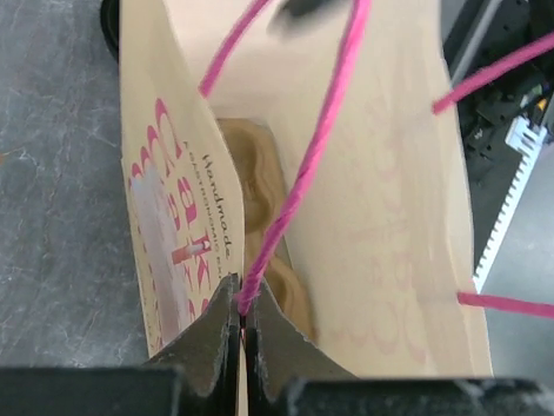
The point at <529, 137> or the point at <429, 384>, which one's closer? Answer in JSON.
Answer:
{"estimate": "point at <429, 384>"}
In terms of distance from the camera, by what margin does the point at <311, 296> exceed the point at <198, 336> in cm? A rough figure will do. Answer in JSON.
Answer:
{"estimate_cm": 28}
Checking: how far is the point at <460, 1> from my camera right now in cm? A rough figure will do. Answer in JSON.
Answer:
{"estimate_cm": 54}
